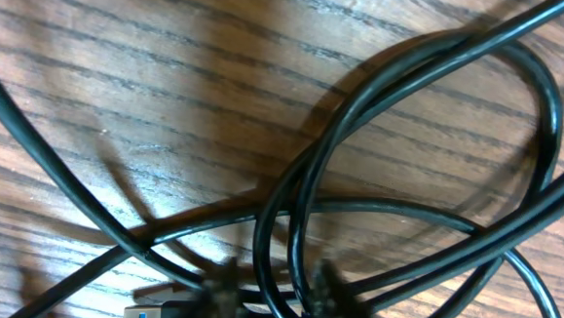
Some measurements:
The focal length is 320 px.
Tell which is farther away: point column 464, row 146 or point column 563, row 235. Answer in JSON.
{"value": "point column 563, row 235"}
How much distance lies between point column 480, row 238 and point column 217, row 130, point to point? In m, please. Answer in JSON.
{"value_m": 0.087}
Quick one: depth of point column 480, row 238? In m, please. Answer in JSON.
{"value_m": 0.098}
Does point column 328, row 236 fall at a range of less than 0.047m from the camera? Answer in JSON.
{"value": false}
